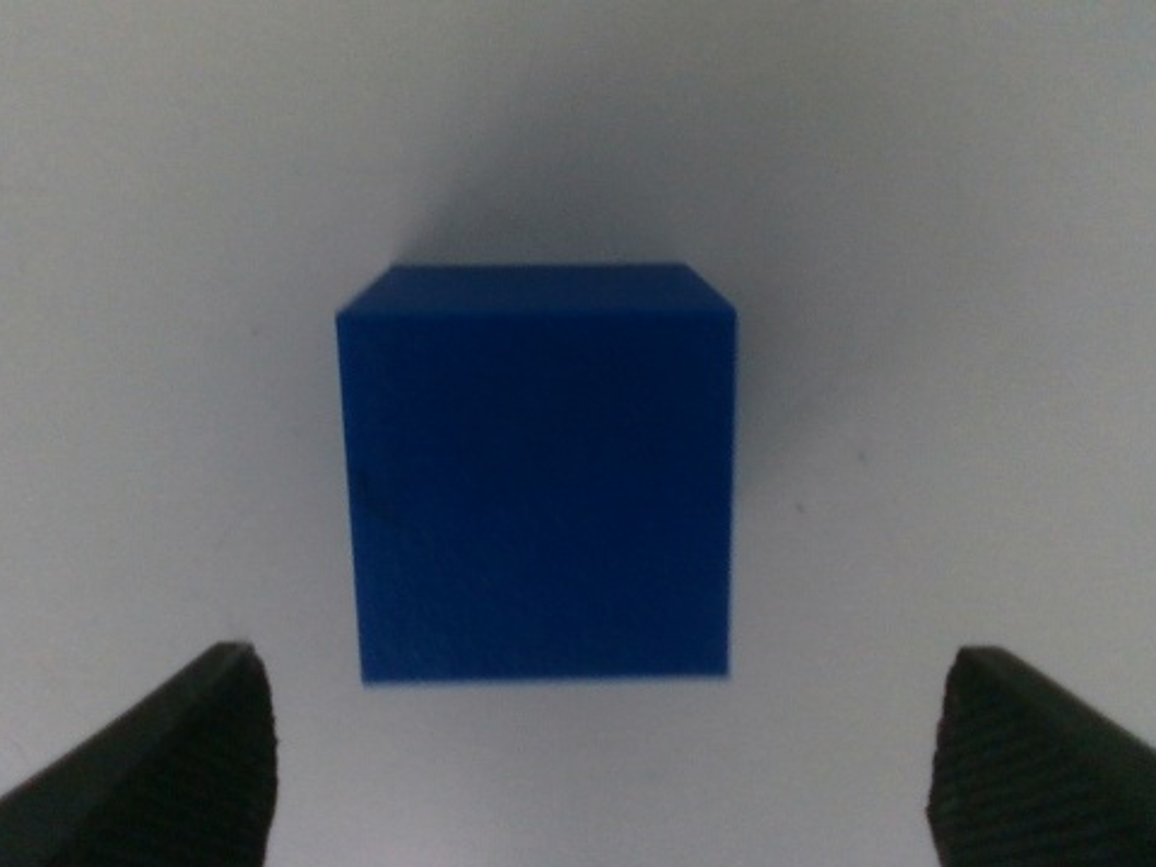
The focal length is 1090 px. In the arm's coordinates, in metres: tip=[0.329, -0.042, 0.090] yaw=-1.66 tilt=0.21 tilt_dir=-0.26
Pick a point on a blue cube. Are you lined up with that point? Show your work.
Blue cube: pixel (540, 374)
Where the gripper would land: (588, 673)
Gap right in the picture ≈ -0.005 m
Gap up in the picture ≈ 0.039 m
Picture right, in the arm's axes = (cos(yaw), sin(yaw)) = (cos(-1.66), sin(-1.66)) = (-0.089, -0.996)
Picture up, in the arm's axes = (-sin(yaw), cos(yaw)) = (0.996, -0.089)
Move = gap right * picture right + gap up * picture up = -0.005 * (-0.089, -0.996) + 0.039 * (0.996, -0.089) = (0.039, 0.002) m
Target = tip + move = (0.329, -0.042) + (0.039, 0.002) = (0.368, -0.040) m
Distance to move = sqrt(0.039^2 + 0.002^2) = 0.039 m
Lined up (within 0.02 m)? 0.039 >= 0.02, so no
